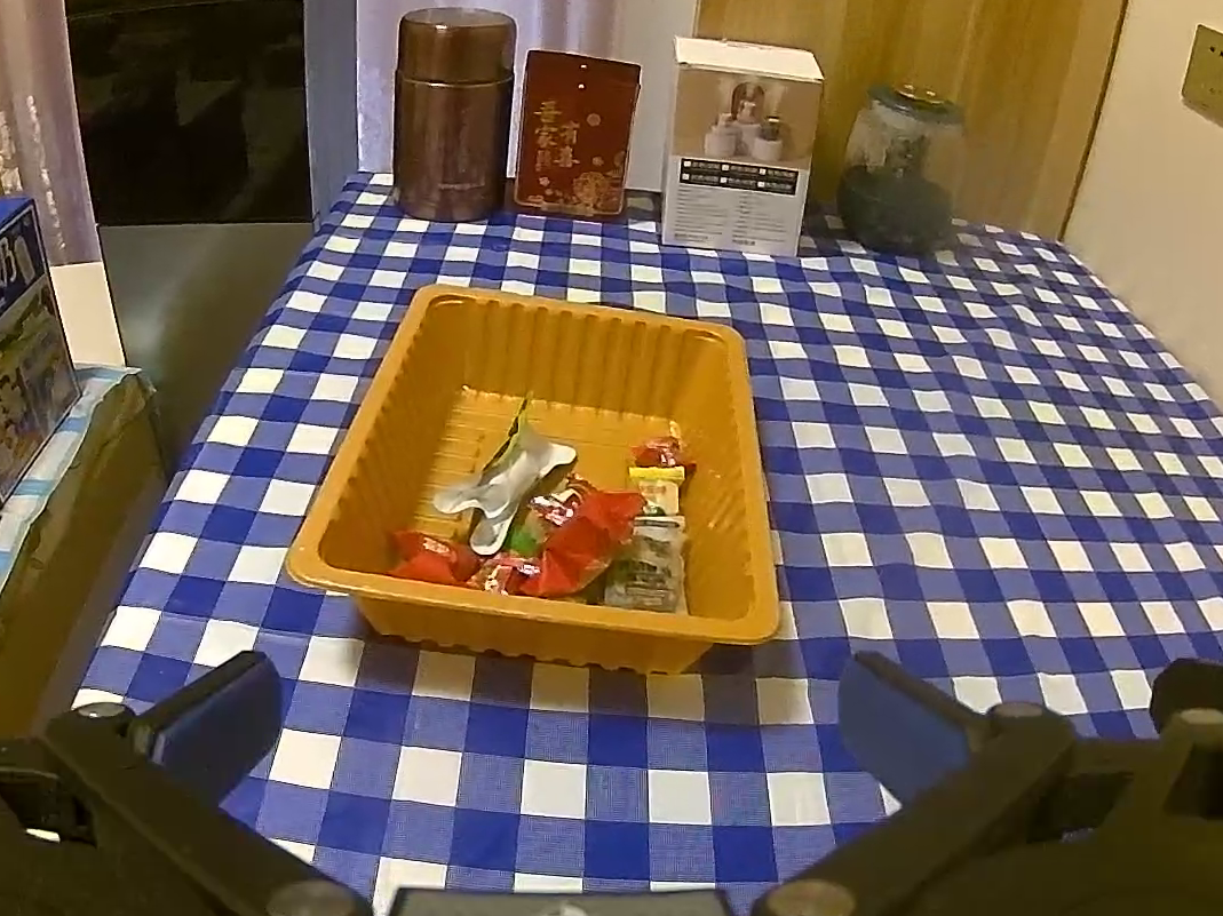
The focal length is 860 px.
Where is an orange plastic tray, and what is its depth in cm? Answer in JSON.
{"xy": [586, 335], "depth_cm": 56.1}
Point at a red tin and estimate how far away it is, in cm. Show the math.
Pixel: (577, 132)
Edges: (520, 128), (629, 142)
Span in the image = √((629 − 520)² + (142 − 128)²) = 110 px
Real span ≈ 10.5 cm
Distance from the camera = focal length × real span ÷ span in the image = 860 × 10.5 ÷ 110 = 82.1 cm
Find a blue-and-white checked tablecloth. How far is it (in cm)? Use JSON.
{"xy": [986, 438], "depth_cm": 58.7}
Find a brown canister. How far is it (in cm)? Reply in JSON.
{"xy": [457, 118], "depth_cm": 75.1}
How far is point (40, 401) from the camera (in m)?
0.895
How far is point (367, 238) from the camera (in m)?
0.762
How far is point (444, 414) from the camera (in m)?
0.553
